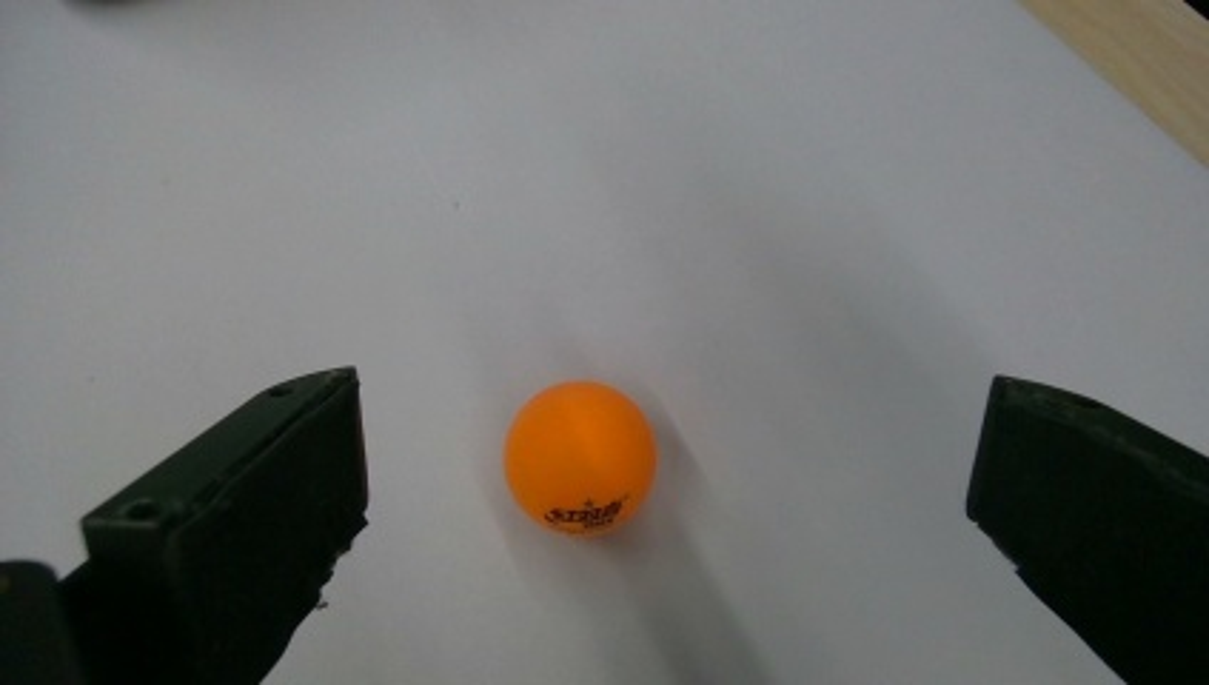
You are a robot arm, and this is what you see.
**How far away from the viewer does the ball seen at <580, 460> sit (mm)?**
148 mm

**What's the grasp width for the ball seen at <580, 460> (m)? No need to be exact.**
0.04 m

